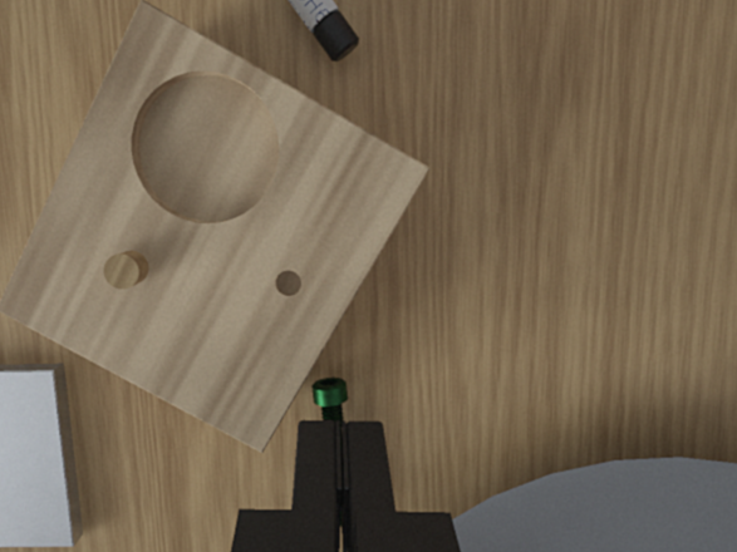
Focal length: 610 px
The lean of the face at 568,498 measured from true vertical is 64°.
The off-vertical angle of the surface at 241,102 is 90°.
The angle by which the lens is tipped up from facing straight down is 9°.
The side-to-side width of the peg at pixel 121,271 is 0.01 meters.
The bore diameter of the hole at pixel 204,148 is 0.04 meters.
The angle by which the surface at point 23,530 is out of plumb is 90°.
